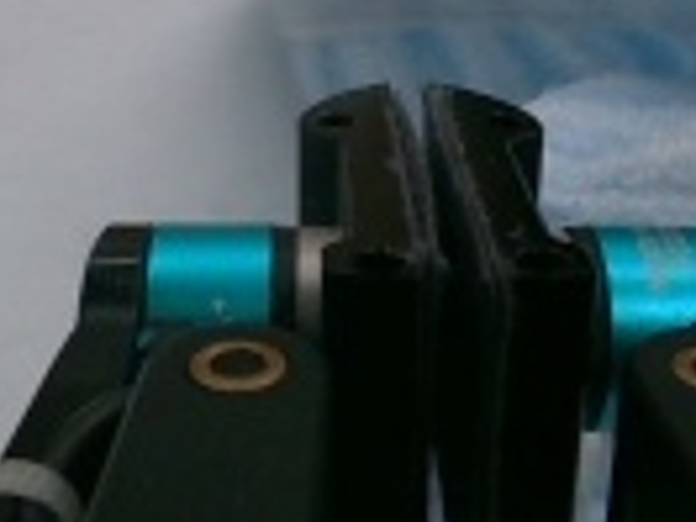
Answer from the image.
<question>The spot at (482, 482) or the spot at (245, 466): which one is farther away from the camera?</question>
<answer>The spot at (482, 482)</answer>
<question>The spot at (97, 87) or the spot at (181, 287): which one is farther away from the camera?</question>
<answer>The spot at (97, 87)</answer>
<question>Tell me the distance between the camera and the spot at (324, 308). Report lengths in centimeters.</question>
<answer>Roughly 8.3 centimetres</answer>
